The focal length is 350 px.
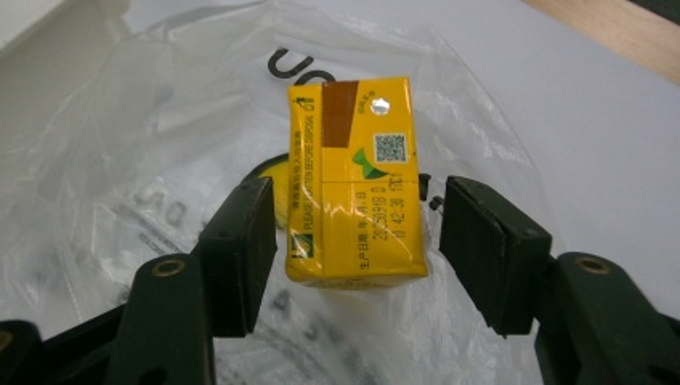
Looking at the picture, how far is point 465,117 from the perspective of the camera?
19.4 cm

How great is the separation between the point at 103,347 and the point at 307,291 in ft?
0.447

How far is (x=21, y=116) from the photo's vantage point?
186 millimetres

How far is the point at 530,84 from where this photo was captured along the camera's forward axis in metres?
0.228

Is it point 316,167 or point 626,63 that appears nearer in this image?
point 316,167

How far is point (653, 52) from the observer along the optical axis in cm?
23.5

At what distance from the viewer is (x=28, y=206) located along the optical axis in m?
0.215

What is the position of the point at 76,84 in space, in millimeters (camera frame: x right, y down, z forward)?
(-152, -62, 200)

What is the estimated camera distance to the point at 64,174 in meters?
0.221

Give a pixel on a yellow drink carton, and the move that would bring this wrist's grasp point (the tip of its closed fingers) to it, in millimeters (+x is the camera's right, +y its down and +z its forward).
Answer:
[358, 182], offset (-3, -10, -9)

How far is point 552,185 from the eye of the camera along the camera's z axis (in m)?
0.205

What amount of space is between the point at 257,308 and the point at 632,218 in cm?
21.9

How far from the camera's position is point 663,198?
0.654 feet

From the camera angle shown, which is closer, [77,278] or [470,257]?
[470,257]

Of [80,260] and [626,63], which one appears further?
[626,63]

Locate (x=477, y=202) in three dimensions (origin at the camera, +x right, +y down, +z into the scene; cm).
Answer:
(3.4, 0.3, 8.5)

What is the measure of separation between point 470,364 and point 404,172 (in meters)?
0.128

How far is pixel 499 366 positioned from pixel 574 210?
0.098 m

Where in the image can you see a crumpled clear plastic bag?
(121, 161)
